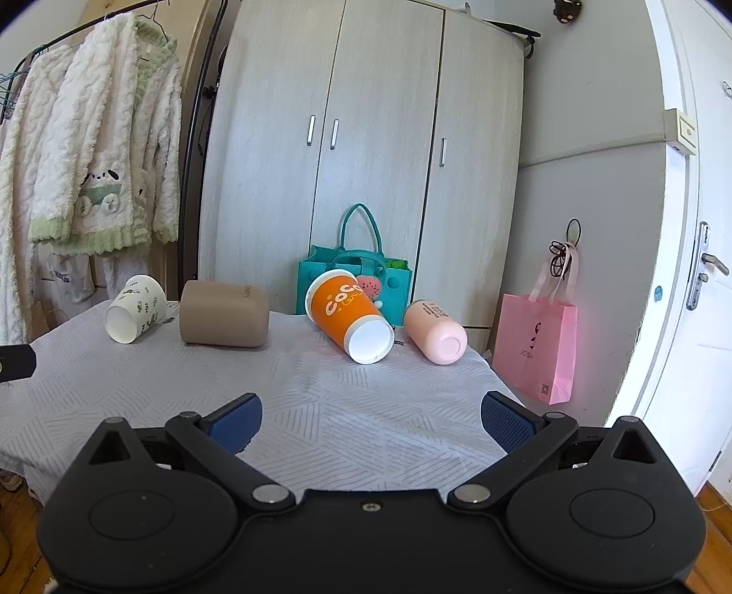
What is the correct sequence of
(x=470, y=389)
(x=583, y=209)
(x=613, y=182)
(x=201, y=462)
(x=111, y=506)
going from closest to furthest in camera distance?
(x=111, y=506) → (x=201, y=462) → (x=470, y=389) → (x=613, y=182) → (x=583, y=209)

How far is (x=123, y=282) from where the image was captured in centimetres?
88.6

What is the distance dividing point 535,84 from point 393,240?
84.6 cm

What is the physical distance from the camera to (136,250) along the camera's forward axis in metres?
0.717

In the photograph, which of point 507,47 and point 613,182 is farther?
point 507,47

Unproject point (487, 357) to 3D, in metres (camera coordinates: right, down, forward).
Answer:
(0.435, 0.145, 1.206)

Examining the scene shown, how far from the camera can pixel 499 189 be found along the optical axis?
1.097 metres

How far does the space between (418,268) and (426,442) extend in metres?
0.904

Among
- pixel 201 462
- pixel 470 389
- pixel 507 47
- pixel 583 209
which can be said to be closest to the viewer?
pixel 201 462

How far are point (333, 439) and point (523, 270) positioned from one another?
3.491 feet

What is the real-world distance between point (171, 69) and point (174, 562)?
1143 mm

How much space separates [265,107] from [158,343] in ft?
2.759

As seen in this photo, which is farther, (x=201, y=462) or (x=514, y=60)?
(x=514, y=60)

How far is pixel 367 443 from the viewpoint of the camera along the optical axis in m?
0.259

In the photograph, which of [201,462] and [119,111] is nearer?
[201,462]

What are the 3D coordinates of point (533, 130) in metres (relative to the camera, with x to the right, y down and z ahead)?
(0.605, -0.694, 1.011)

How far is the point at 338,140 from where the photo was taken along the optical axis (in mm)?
942

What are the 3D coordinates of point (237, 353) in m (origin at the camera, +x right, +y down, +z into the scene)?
(-0.154, 0.041, 0.375)

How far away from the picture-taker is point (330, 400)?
31.3cm

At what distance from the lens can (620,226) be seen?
646 mm

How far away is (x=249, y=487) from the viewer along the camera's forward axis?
5.6cm

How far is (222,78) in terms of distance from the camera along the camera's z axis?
790 millimetres

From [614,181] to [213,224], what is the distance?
1.145m
